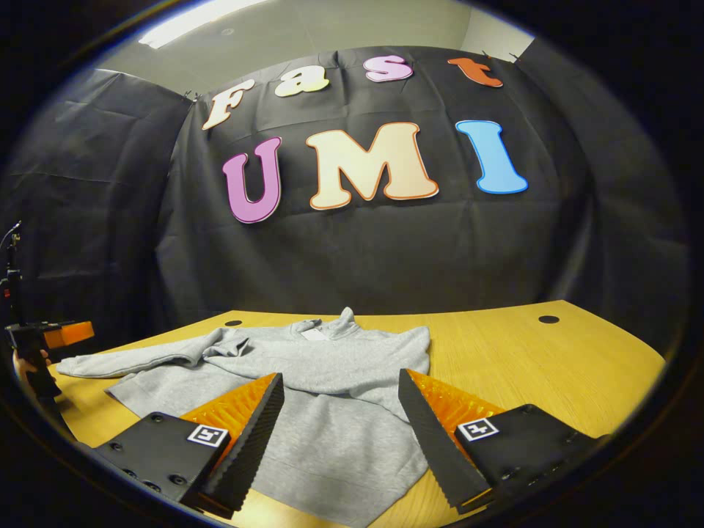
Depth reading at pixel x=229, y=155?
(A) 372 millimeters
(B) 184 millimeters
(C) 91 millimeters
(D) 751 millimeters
(D)
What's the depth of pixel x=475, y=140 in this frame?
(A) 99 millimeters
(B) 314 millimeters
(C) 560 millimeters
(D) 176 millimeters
(C)
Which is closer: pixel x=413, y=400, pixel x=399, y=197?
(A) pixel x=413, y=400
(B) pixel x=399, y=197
(A)
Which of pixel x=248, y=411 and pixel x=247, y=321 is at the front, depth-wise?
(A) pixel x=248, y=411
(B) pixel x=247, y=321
(A)
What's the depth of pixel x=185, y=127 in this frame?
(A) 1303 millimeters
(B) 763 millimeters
(B)
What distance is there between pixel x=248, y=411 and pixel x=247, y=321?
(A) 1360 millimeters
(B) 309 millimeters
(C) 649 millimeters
(C)
